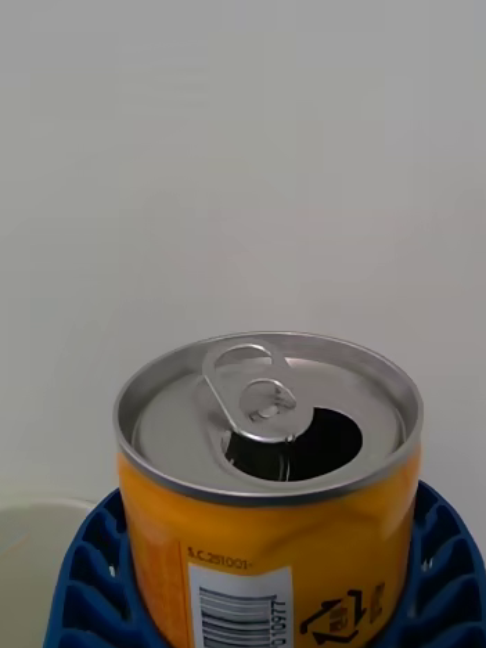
Checking: how far is pixel (67, 176) from my camera right now, in inches? Round it. Spell it out. Answer: eleven inches
How much further from the lens than pixel (28, 105) is pixel (39, 504), in inches? Round it. Spell it out. Answer: three inches
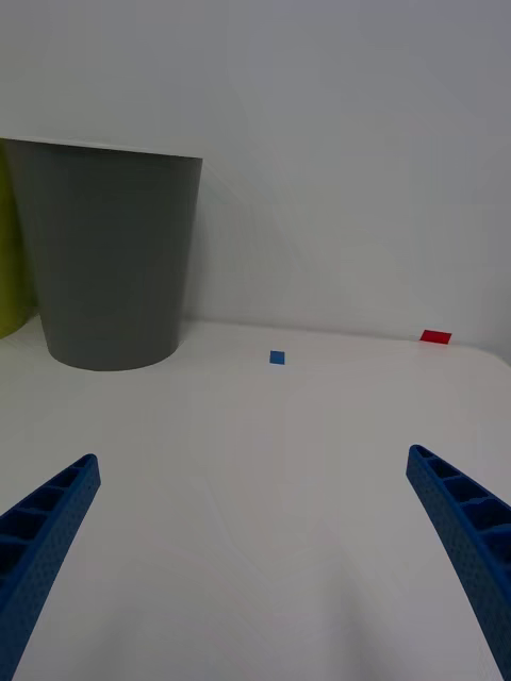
Checking: how far is pixel (71, 336) from my camera right now, in inches? Round it. Spell it out. Answer: eighteen inches
How much further from the lens than the gray bin at (106, 262) is pixel (186, 250), in inches? Round it. Spell it out. Answer: three inches
